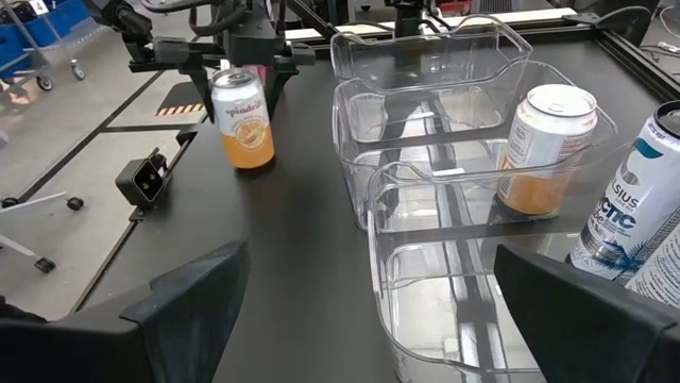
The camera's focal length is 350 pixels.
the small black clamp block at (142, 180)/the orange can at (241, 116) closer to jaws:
the orange can
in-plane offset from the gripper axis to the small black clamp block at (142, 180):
left by 0.264 m / down by 0.083 m
